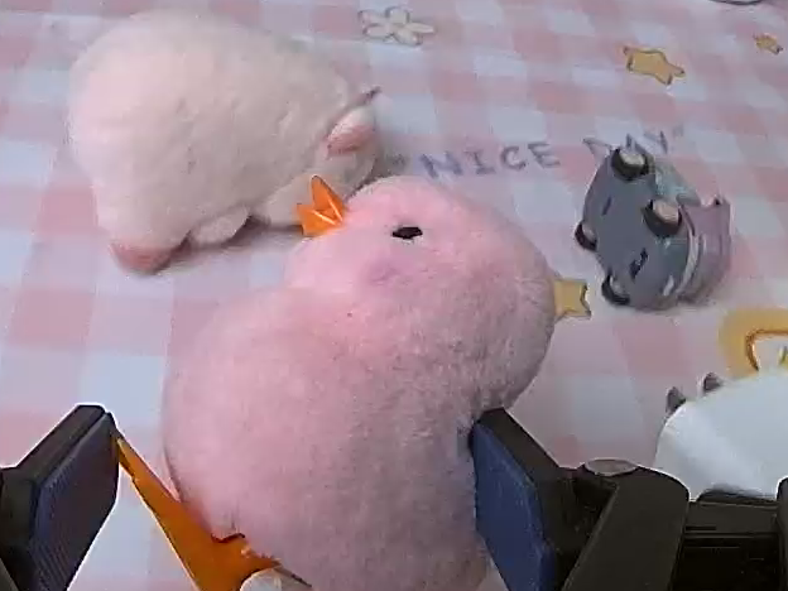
Is the width of the pink plush pig at 203,126 above 5.6 cm? yes
Please tell me the depth of the small toy car at 659,245 as seen from the camera. Report lengths in centimetres. Number only. 32.0
